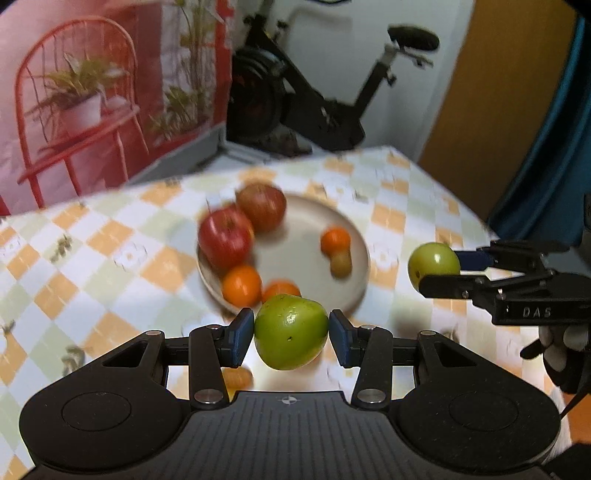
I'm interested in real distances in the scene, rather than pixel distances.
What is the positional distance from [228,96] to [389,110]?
2.622 feet

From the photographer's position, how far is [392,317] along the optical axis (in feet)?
0.951

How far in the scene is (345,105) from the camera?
1.043 m

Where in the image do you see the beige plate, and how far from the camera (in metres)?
[303, 218], 0.369 metres

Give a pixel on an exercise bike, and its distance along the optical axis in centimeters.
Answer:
(301, 109), 116.0 centimeters

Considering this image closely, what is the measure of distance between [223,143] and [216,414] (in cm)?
140.8

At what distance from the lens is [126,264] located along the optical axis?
0.951 feet

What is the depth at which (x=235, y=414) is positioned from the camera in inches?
2.06

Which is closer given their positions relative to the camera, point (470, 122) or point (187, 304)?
point (187, 304)

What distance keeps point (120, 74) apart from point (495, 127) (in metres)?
1.120

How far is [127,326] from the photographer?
241 mm

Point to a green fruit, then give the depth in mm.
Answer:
[290,332], 138 mm

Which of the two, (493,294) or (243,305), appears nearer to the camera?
(493,294)

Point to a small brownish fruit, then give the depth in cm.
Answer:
(340, 262), 30.3 cm

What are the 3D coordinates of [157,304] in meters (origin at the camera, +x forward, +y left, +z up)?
(0.265, 0.141, -0.057)

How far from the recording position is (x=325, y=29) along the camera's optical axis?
1.051m

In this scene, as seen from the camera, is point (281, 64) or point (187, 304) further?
point (281, 64)

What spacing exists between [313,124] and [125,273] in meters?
1.133

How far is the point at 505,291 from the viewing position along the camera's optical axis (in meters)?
0.139

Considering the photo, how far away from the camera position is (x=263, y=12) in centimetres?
87.7

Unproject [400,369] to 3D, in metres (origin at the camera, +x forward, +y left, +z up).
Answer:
(0.246, -0.111, -0.121)
